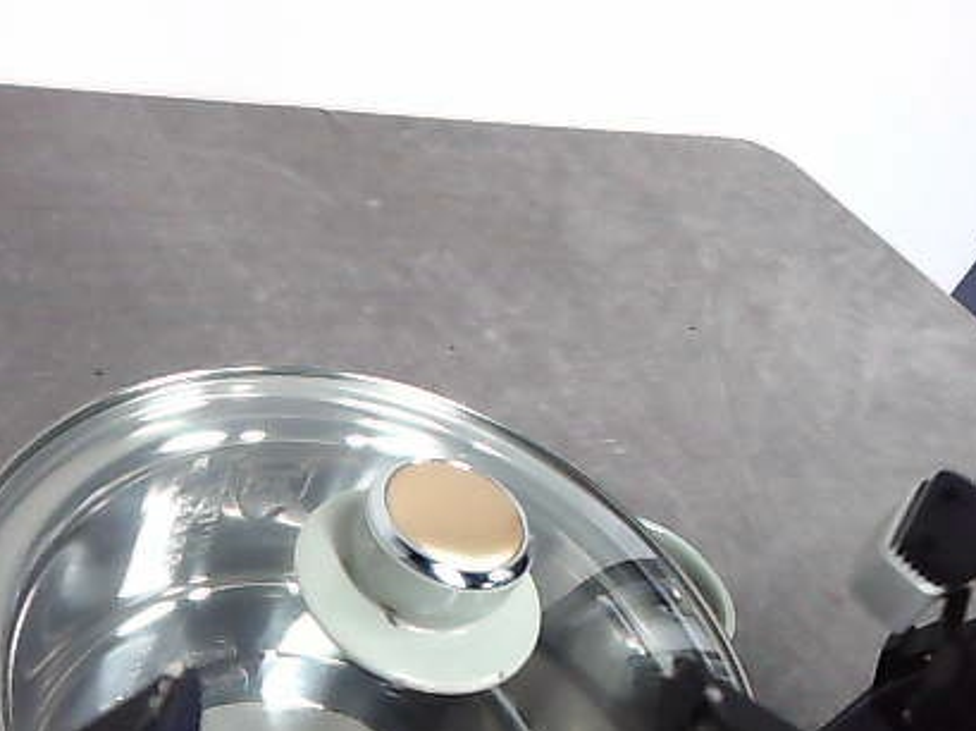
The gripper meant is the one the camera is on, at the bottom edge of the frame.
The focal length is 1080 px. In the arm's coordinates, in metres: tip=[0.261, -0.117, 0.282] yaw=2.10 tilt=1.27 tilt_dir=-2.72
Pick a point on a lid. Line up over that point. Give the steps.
Lid: pixel (332, 696)
Spot straight below the gripper: below the picture
Offset right in the picture ≈ 0.033 m
Offset up in the picture ≈ 0.183 m
Picture right, in the arm's axes = (cos(yaw), sin(yaw)) = (cos(2.10), sin(2.10)) = (-0.505, 0.863)
Picture up, in the arm's axes = (-sin(yaw), cos(yaw)) = (-0.863, -0.505)
Move = offset right * picture right + offset up * picture up = 0.033 * (-0.505, 0.863) + 0.183 * (-0.863, -0.505) = (-0.175, -0.064) m
Goal = tip + move = (0.261, -0.117) + (-0.175, -0.064) = (0.086, -0.181) m
Length of the move = sqrt((-0.175)^2 + (-0.064)^2) = 0.186 m
Lined up before moving (within 0.02 m)? 0.186 >= 0.02, so no
